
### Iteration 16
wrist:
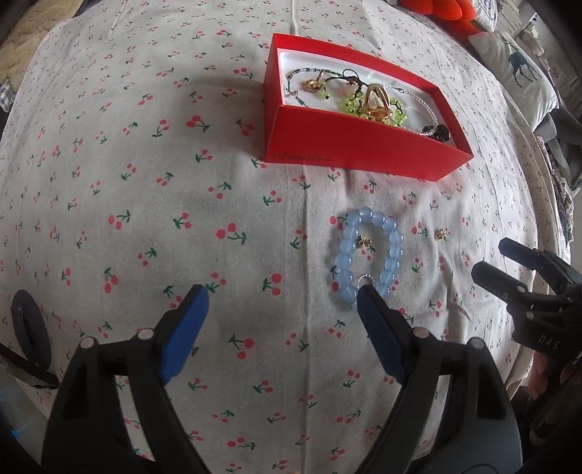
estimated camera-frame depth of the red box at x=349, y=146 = 136 mm
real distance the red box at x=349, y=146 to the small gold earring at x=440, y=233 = 126 mm

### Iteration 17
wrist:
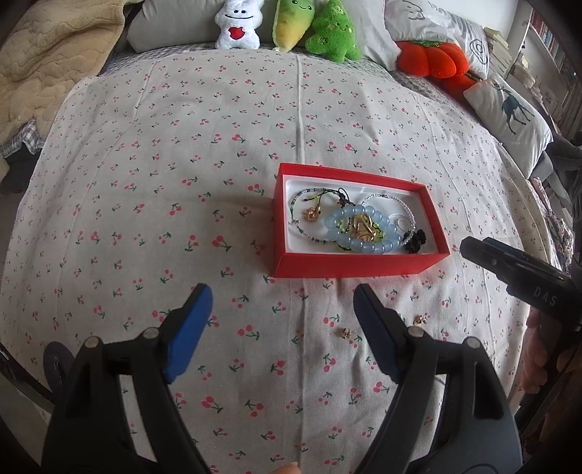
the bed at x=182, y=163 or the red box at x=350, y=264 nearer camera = the red box
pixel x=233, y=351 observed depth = 167 mm

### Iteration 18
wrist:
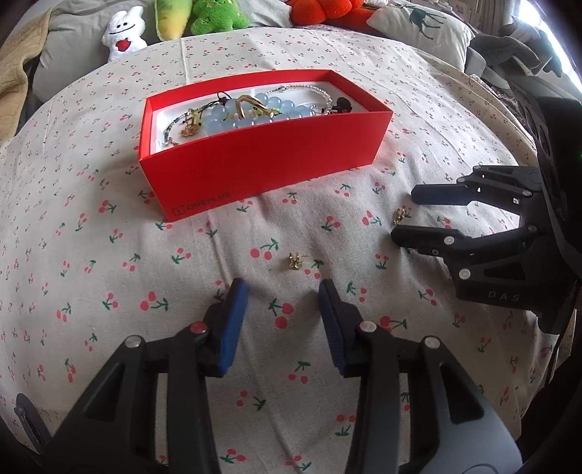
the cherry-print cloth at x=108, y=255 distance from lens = 119 mm

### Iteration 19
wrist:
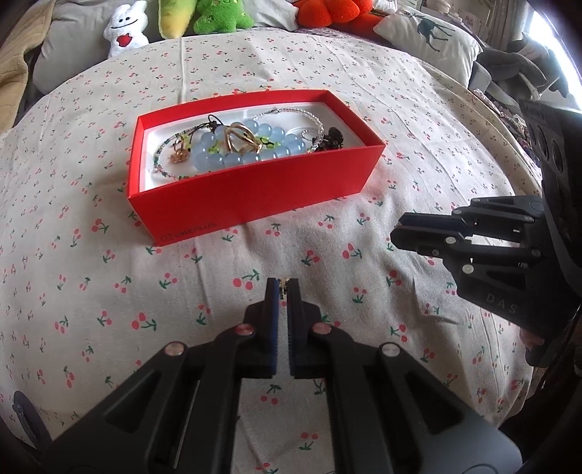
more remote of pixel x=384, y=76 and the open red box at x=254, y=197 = pixel x=384, y=76
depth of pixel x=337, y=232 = 165 mm
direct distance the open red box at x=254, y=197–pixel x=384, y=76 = 443 mm
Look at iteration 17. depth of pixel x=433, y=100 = 425 mm
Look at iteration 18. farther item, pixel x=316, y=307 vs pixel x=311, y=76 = pixel x=311, y=76

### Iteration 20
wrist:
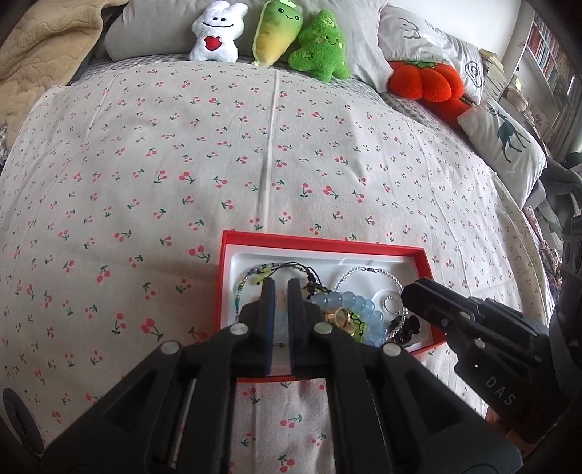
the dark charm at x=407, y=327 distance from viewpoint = 141 mm

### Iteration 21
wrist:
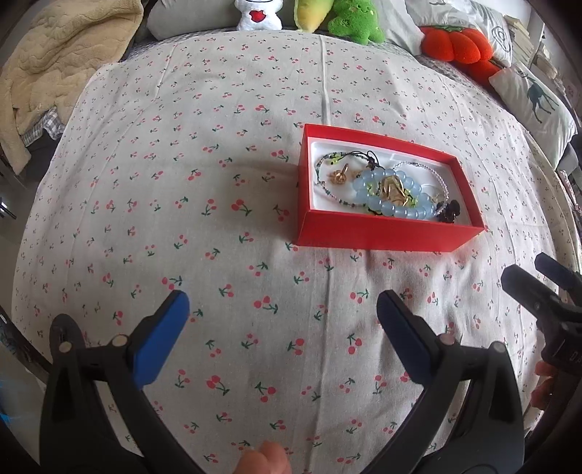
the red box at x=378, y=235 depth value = 165 mm
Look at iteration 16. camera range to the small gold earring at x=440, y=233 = 171 mm
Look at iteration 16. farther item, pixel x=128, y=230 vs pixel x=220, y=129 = pixel x=220, y=129
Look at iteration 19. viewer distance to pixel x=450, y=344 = 113 mm
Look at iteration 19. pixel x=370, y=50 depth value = 382 mm
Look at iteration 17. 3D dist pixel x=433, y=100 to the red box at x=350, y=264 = 570 mm
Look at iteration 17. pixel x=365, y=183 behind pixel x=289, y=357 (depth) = 54 mm
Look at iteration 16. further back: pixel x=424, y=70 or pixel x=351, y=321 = pixel x=424, y=70
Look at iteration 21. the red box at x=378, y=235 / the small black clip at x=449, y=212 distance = 80 mm
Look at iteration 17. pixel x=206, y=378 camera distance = 151 mm
